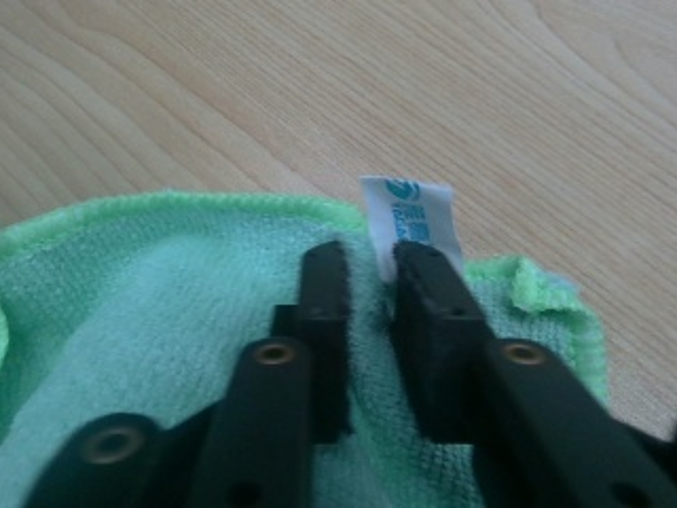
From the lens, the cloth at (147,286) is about 3.7 inches away.
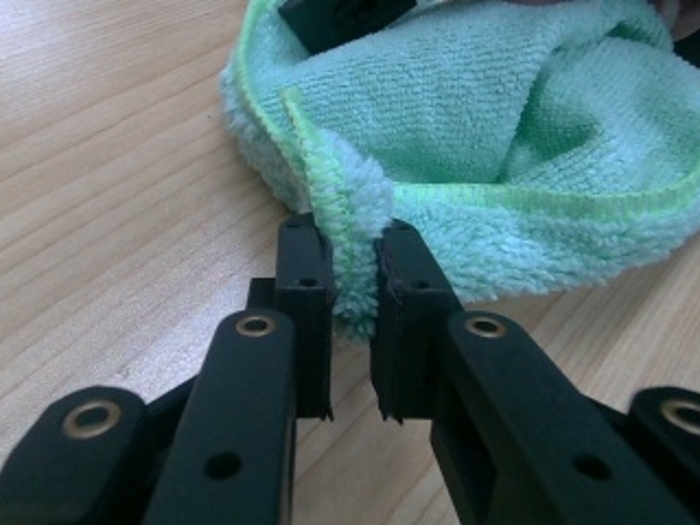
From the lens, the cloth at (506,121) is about 5.3 inches away.
